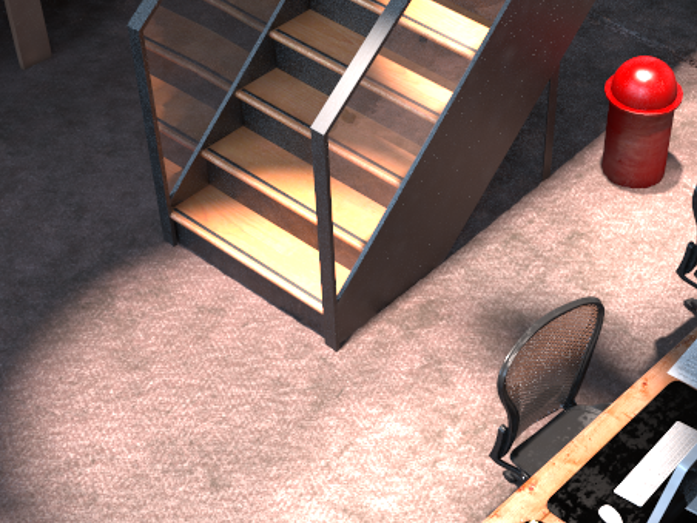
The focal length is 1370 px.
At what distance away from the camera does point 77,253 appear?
7084 millimetres

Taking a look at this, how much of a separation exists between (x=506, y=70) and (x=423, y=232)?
88 cm

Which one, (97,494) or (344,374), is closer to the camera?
(97,494)

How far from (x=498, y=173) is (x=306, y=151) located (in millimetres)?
1201

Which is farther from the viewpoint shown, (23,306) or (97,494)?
(23,306)

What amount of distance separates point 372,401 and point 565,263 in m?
1.34

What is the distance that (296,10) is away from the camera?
22.9ft

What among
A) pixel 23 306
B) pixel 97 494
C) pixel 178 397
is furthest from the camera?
pixel 23 306

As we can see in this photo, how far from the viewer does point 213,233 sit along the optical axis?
6835mm

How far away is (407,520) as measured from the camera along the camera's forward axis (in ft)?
18.9

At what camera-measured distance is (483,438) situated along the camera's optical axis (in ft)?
19.9

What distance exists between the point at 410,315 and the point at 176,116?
147 cm

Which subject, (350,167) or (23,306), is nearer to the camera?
(350,167)

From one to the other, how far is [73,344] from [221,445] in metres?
0.97

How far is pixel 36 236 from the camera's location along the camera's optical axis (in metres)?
7.17

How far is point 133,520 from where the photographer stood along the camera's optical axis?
19.2 ft

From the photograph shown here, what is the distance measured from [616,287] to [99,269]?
2573 millimetres

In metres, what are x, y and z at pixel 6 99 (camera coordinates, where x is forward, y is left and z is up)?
(8.06, 1.92, 0.92)

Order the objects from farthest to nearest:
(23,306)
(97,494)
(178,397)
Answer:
1. (23,306)
2. (178,397)
3. (97,494)

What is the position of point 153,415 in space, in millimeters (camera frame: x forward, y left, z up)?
(6262, 863, -691)

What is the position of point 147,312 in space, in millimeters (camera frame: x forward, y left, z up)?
(6748, 958, -246)

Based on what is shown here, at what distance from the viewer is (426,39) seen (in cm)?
594

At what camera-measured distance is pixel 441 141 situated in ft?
21.0
